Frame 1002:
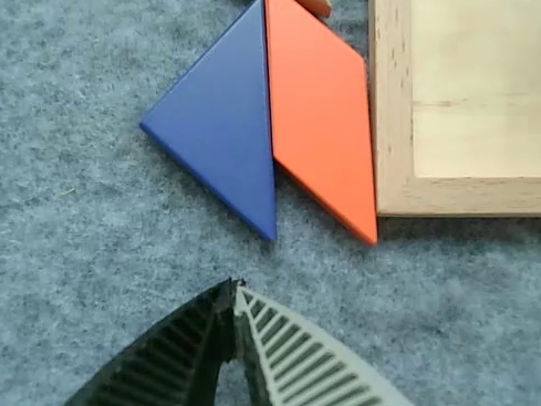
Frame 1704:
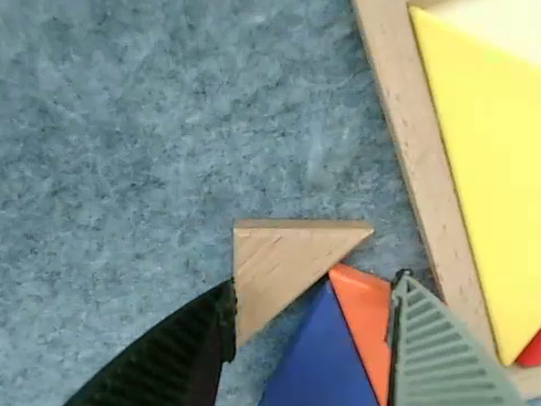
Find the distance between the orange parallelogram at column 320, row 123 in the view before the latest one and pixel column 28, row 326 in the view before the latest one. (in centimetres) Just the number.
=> 9.4
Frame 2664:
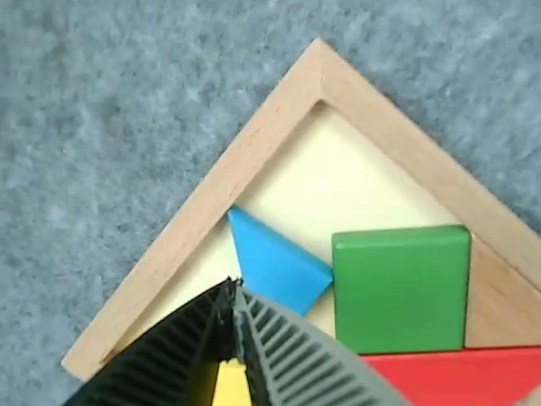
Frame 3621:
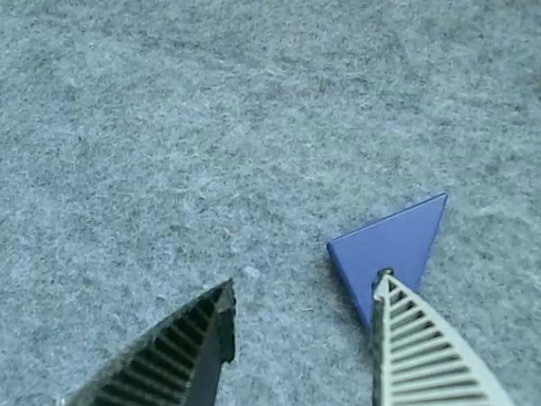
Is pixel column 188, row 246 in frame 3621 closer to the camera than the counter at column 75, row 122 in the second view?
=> No
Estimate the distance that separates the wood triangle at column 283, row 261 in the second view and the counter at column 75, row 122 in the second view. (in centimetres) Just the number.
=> 6.1
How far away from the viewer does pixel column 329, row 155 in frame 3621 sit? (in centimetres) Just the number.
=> 19.8
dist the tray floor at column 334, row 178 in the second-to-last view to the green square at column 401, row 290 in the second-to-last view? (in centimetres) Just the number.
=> 3.6
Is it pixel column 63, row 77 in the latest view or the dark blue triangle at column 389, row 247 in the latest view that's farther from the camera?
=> pixel column 63, row 77 in the latest view
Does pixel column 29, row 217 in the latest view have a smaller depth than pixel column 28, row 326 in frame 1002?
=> No
